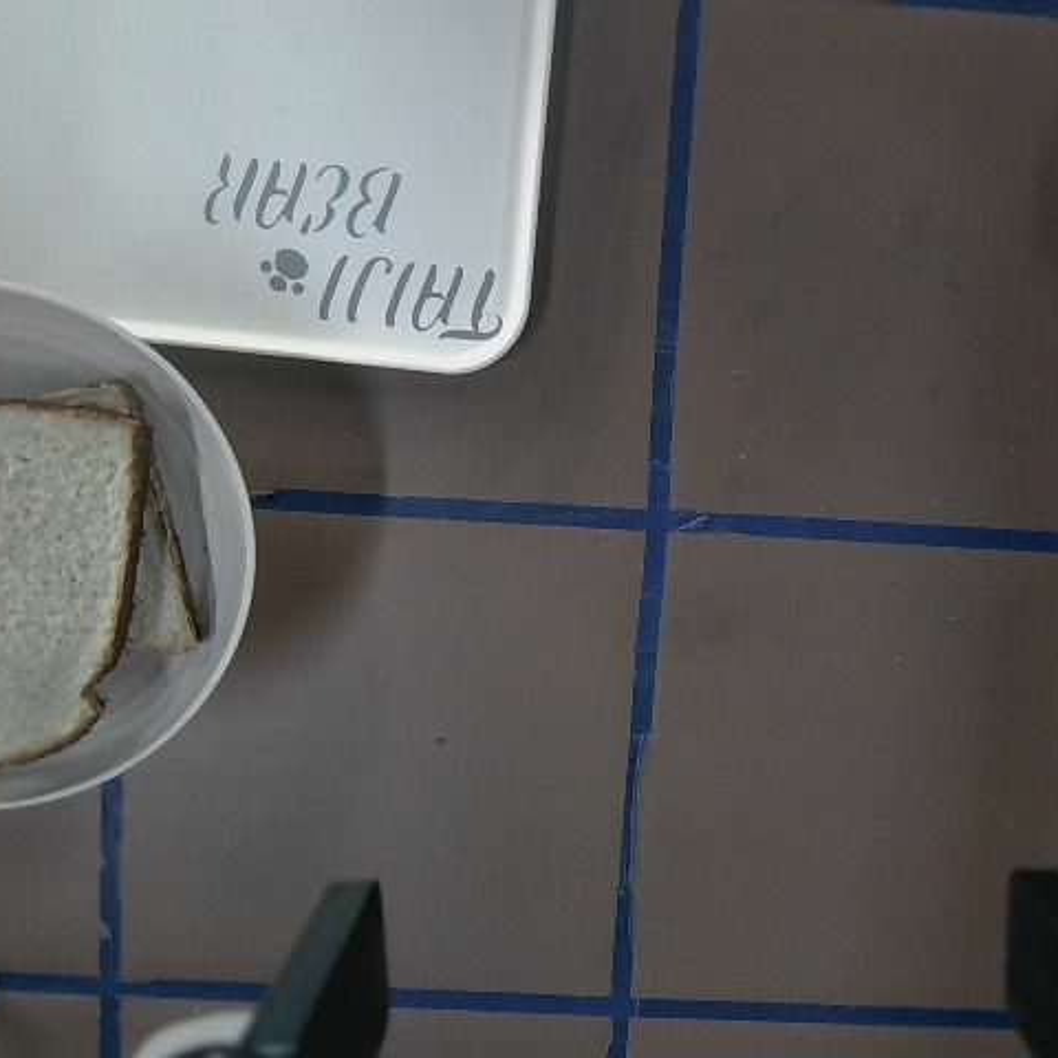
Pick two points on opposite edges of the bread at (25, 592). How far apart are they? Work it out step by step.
True span: about 14.3 cm
Edges: (25, 402), (25, 759)
Span in the image = 759 - 402 = 357 px
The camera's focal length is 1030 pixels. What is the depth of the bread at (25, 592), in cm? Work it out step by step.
Depth = focal length * true span / span in the image = 1030 * 14.3 / 357 = 41.3 cm
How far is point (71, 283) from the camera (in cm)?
45.0
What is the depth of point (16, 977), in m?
0.486
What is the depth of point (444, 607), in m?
0.474
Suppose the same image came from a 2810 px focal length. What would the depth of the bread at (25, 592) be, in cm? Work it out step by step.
Depth = focal length * true span / span in the image = 2810 * 14.3 / 357 = 112.6 cm
